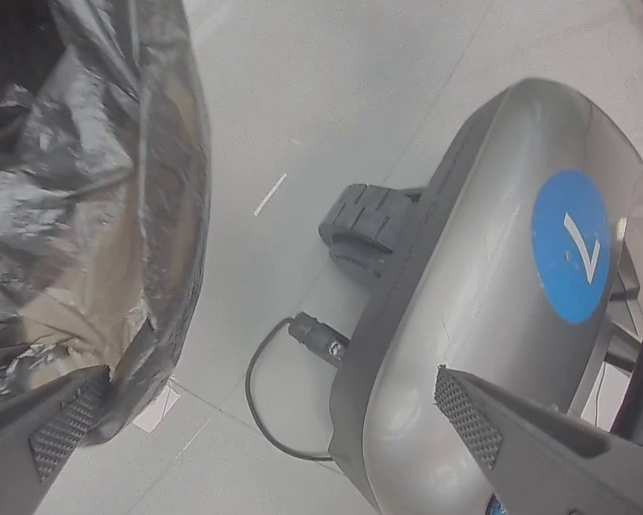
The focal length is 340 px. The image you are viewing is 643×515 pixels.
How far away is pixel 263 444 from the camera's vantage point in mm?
394

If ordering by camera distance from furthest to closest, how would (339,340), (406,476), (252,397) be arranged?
(252,397)
(339,340)
(406,476)

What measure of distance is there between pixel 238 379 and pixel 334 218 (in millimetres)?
207

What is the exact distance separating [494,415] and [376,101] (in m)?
0.420

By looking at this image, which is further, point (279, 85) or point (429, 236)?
point (279, 85)

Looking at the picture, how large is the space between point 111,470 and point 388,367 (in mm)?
341

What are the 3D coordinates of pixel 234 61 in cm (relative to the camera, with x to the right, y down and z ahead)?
(-9.1, -21.5, 33.3)

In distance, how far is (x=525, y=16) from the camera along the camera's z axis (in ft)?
1.922

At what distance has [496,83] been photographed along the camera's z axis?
21.05 inches

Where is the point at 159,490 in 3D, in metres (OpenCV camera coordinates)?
(-0.177, 0.281, 0.340)

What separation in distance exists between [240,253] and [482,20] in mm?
589

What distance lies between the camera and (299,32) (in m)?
0.364

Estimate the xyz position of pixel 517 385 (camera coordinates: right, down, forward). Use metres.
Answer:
(0.120, 0.079, 0.197)

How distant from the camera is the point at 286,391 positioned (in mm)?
400

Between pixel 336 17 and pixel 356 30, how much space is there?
0.032m

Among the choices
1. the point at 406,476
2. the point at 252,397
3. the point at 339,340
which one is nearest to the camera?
the point at 406,476

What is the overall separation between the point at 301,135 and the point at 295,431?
35.5cm

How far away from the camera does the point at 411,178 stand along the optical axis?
455mm

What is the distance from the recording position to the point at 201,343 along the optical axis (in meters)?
0.348

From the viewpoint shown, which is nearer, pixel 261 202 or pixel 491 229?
pixel 491 229

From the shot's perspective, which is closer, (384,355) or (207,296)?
(384,355)

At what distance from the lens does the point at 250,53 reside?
1.115 ft

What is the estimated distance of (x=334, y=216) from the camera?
33.4 cm
